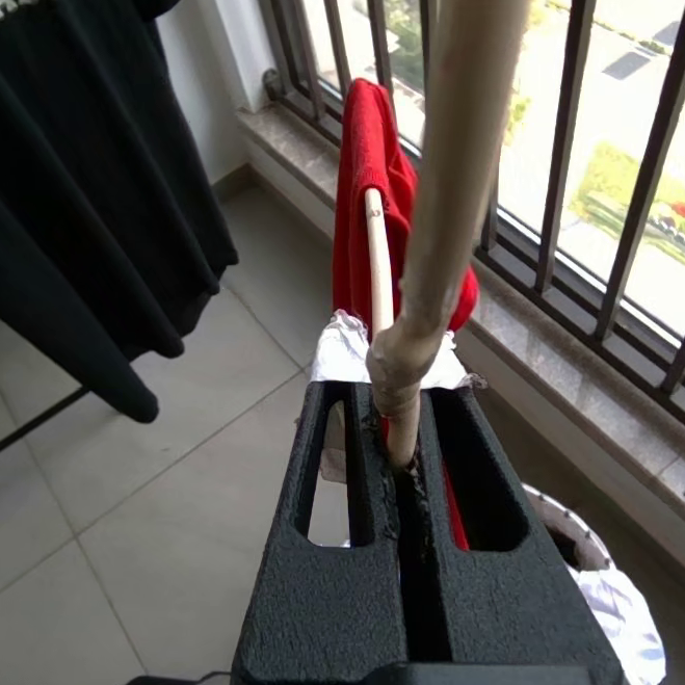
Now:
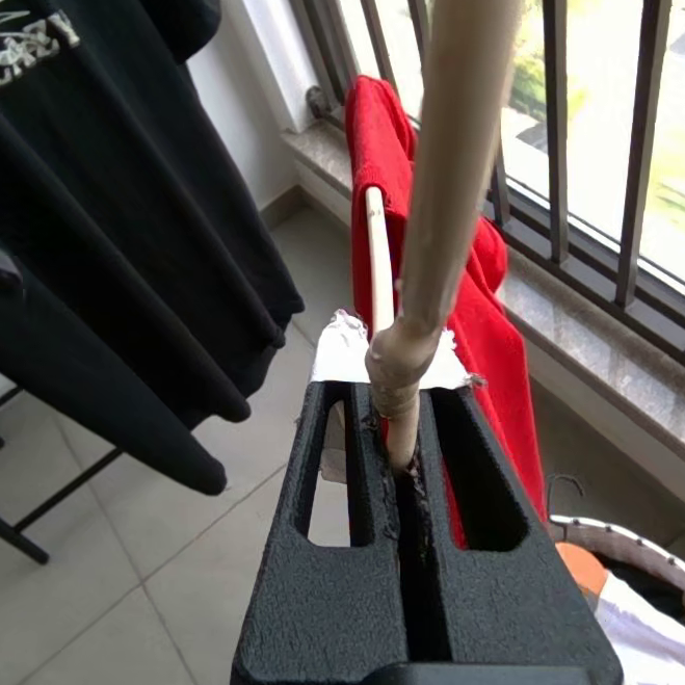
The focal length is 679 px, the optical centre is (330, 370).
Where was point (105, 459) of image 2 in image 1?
[42, 416]
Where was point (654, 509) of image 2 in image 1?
[556, 478]
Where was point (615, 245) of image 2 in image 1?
[537, 238]
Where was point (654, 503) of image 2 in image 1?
[556, 472]
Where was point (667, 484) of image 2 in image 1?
[569, 456]
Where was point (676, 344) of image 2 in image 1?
[583, 328]
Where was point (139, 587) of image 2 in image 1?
[73, 541]
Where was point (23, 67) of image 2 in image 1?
[5, 11]
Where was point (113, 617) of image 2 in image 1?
[45, 568]
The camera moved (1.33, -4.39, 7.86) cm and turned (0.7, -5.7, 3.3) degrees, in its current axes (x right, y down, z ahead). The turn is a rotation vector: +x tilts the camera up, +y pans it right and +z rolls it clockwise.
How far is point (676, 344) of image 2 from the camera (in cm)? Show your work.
Match in image 1: (583, 328)
Lens distortion: small
Corrected for the turn = (583, 328) rotated by (-0.7, 5.7, -3.3) degrees = (660, 318)
Parallax in y = 318 − 344 = -26 px
Pixels from centre = 318 − 370 = -52 px
Depth = (focal length × move down − pixels from centre × move ahead) ÷ parallax = (679 × (-4.39) − (-52) × 7.86) ÷ (-26) = (-2980.81 − (-408.72)) ÷ (-26) = -2572.09 ÷ (-26) = 98.9 cm
